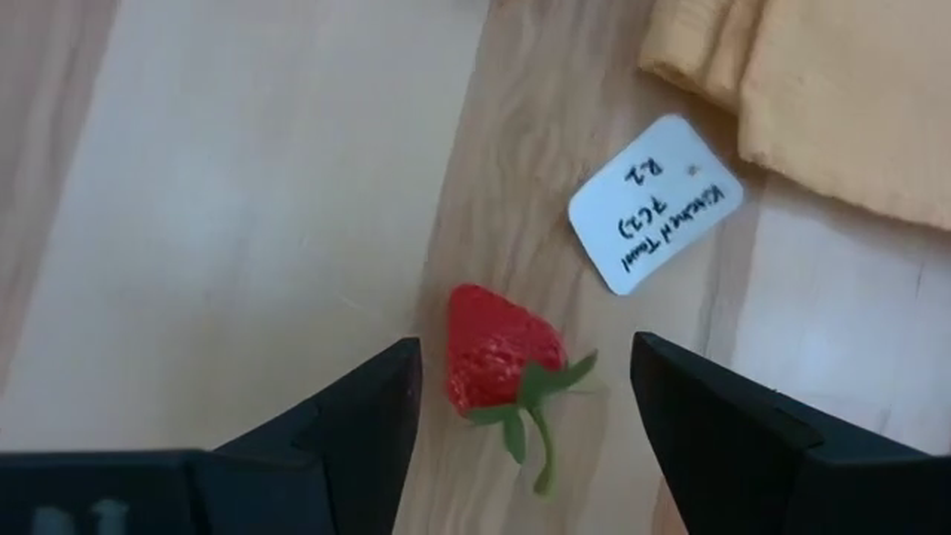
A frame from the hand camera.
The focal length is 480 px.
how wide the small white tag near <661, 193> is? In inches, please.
About 1.8 in.
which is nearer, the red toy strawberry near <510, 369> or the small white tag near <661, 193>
The red toy strawberry.
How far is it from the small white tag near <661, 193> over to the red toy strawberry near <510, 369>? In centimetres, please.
About 7.7 cm.
